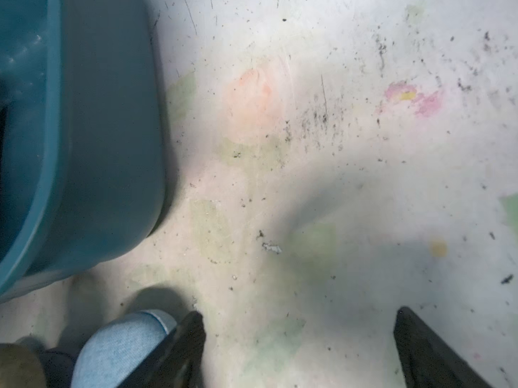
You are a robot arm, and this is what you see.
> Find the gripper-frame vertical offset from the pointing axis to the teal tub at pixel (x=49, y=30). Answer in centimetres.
10 centimetres up
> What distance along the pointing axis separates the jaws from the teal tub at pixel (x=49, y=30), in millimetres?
~54 millimetres
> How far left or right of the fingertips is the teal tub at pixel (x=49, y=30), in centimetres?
10 centimetres left
